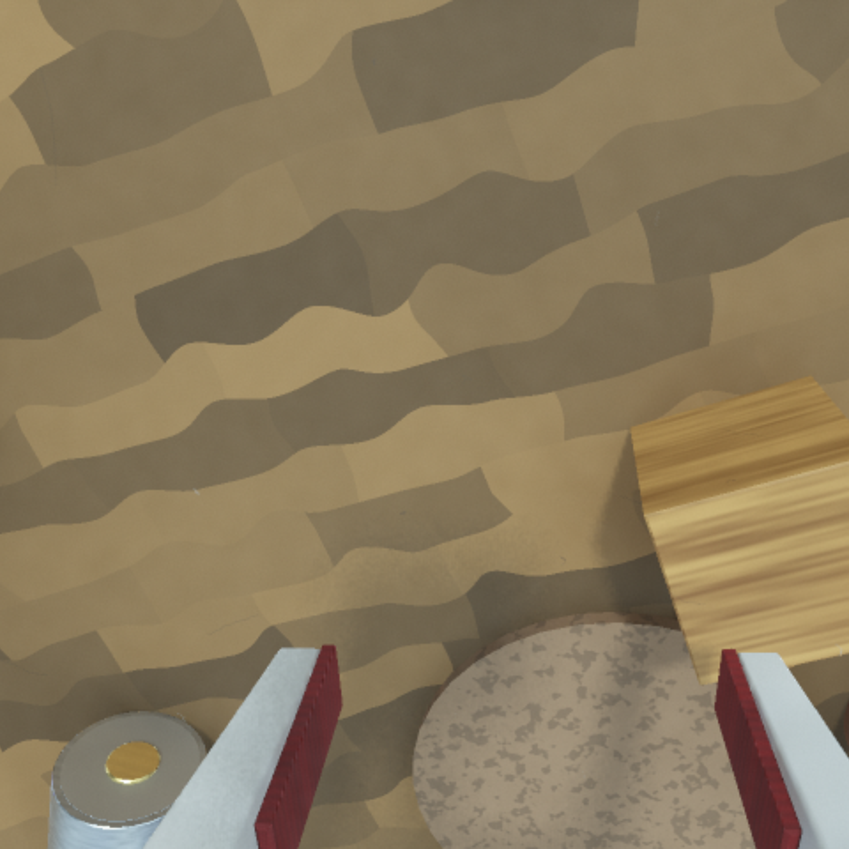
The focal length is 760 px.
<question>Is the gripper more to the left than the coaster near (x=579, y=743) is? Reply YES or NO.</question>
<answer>YES</answer>
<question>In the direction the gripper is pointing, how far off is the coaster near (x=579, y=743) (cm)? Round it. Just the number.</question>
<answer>5</answer>
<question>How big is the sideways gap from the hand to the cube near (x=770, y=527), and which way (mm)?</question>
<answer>39 right</answer>
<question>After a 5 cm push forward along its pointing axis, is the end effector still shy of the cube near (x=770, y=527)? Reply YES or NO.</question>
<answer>NO</answer>
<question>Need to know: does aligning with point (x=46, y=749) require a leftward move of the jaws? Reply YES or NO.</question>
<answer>YES</answer>
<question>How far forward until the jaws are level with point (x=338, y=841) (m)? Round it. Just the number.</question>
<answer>0.06</answer>
